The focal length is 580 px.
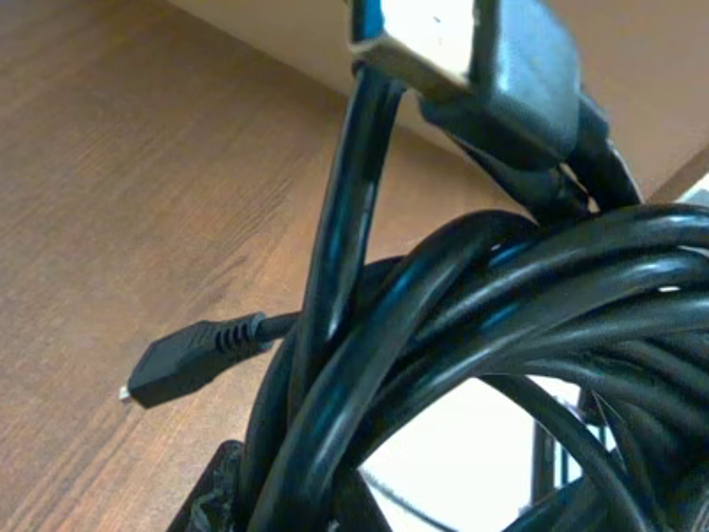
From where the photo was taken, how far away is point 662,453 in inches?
4.16

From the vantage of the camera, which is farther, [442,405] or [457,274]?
[442,405]

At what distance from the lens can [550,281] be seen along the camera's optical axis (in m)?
0.090

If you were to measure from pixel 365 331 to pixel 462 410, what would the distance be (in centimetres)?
48.3

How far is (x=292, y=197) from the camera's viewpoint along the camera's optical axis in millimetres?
629

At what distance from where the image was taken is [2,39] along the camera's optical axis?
0.602 meters

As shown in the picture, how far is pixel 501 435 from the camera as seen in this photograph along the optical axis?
53.5cm

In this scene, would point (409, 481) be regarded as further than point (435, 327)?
Yes

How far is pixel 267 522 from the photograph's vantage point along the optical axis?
2.84 inches

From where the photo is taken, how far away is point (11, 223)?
0.457m

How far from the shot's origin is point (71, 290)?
441 millimetres

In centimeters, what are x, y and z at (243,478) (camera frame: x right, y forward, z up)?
(-1.6, 7.9, -3.0)

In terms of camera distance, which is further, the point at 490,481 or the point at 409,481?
the point at 490,481

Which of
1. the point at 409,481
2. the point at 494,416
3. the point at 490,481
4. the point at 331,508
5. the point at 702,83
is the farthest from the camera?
the point at 702,83

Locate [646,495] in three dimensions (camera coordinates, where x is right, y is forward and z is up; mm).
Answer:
(52, 107, -41)

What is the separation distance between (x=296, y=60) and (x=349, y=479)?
2.636ft

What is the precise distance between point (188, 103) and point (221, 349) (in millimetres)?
591

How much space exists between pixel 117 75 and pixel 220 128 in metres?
0.135

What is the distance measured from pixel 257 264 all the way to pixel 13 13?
1.444ft

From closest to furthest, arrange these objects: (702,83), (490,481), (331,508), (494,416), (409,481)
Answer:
(331,508), (409,481), (490,481), (494,416), (702,83)

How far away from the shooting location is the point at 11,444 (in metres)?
0.351

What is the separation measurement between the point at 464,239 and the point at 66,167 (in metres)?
0.532

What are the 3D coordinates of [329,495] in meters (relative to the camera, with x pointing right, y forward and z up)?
(-0.003, 0.075, -0.030)
